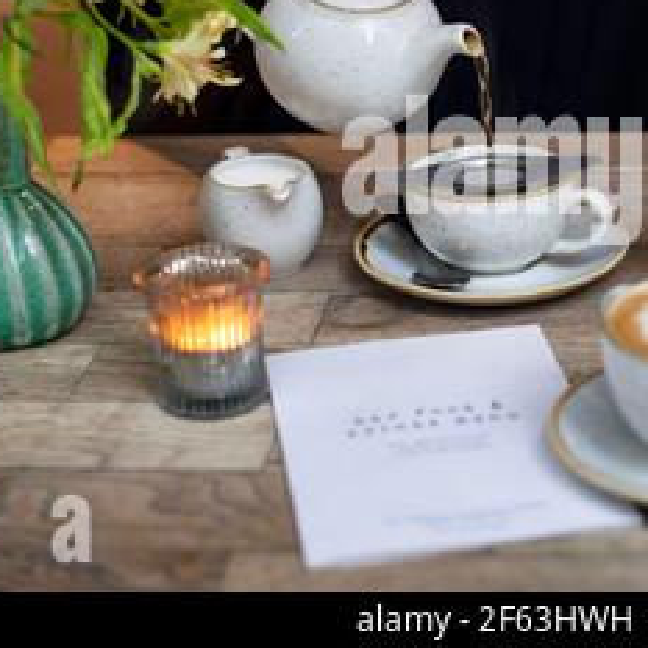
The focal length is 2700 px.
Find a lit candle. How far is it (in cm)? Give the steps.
Location: (207, 329)
Edge pixels: (201, 246), (212, 415)
Apparent size = sqrt((212 - 201)**2 + (415 - 246)**2) = 169 px
Actual size ~ 8.3 cm
Depth = focal length * actual size / apparent size = 2700 * 8.3 / 169 = 132.6 cm
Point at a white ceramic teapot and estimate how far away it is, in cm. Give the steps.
Location: (351, 40)
Edge pixels: (265, 20), (476, 54)
Apparent size = sqrt((476 - 265)**2 + (54 - 20)**2) = 214 px
Actual size ~ 11.6 cm
Depth = focal length * actual size / apparent size = 2700 * 11.6 / 214 = 146.4 cm
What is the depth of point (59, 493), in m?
1.242
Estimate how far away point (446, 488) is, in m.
1.230
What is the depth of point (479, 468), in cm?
124.5
